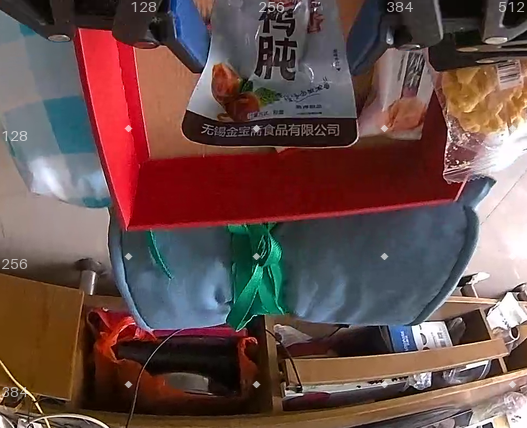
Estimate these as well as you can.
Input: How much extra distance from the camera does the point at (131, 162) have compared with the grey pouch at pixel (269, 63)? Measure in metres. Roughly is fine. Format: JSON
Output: {"estimate_m": 0.17}
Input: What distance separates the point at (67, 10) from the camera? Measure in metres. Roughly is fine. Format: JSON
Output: {"estimate_m": 0.07}
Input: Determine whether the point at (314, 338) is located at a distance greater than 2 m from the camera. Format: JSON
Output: {"estimate": false}
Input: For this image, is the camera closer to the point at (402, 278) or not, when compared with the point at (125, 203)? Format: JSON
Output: {"estimate": false}
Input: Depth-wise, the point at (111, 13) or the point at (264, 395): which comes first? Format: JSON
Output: {"estimate": "point at (111, 13)"}
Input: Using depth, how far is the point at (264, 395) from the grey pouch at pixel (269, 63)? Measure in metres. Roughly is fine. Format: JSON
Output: {"estimate_m": 0.79}
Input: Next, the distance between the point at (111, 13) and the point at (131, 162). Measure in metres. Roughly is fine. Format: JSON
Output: {"estimate_m": 0.24}
